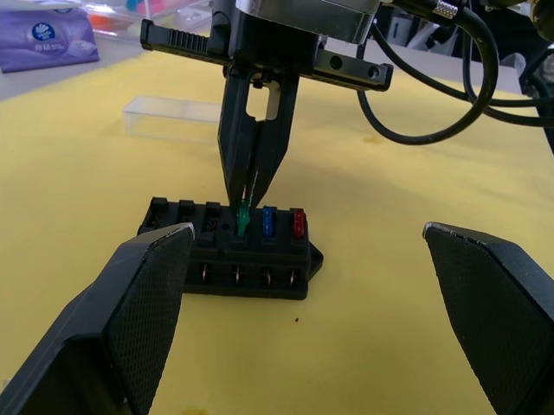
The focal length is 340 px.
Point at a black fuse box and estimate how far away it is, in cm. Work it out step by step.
Position in the image: (256, 264)
Opposite edges: (226, 294), (233, 215)
Span in the image = sqrt((233 - 226)^2 + (294 - 215)^2) = 79 px
Physical span ≈ 4.3 cm
Distance = focal length * physical span / span in the image = 340 * 4.3 / 79 = 18.5 cm
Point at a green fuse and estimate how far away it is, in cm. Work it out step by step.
Position in the image: (243, 216)
Opposite edges: (243, 201), (243, 234)
Span in the image = 234 - 201 = 33 px
Physical span ≈ 1.8 cm
Distance = focal length * physical span / span in the image = 340 * 1.8 / 33 = 18.5 cm
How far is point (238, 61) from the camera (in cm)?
15.5
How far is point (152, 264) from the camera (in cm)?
7.2
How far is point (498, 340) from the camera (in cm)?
6.9
